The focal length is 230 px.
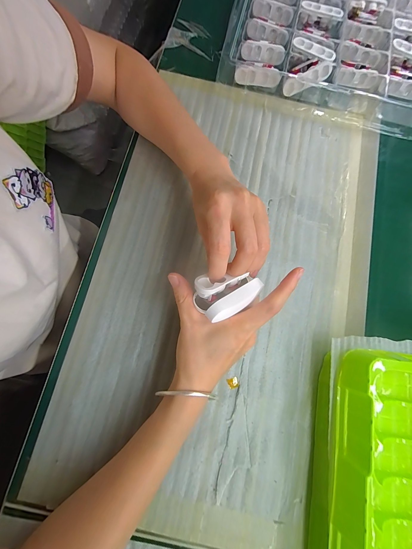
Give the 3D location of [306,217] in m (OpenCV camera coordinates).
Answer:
(0.131, -0.075, 0.300)

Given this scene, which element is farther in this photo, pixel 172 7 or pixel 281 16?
pixel 172 7

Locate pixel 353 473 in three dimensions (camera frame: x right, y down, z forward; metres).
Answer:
(0.125, 0.168, 0.194)

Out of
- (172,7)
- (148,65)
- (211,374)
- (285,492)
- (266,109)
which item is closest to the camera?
(211,374)

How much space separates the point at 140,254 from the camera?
10.98 inches

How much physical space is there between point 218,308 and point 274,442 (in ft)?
0.555

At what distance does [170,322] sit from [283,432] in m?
0.168

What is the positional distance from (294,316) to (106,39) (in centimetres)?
38.4

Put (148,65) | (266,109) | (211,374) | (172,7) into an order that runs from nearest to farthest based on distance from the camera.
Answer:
(211,374)
(148,65)
(266,109)
(172,7)

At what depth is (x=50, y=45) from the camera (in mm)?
192

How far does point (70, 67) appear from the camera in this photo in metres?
0.211

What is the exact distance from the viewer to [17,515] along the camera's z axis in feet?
0.718

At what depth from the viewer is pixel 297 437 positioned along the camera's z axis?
0.243 m

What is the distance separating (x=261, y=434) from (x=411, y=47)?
0.562m

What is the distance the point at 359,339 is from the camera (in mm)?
233

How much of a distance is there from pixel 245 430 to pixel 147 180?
0.320m

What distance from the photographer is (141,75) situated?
26.3 centimetres

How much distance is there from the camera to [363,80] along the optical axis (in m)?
0.337

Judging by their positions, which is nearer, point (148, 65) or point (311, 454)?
point (311, 454)

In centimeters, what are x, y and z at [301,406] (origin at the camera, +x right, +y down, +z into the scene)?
(10.5, 14.5, 25.2)

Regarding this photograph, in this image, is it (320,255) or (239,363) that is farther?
(320,255)

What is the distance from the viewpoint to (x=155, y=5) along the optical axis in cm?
110.5

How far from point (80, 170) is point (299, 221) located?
3.785 feet
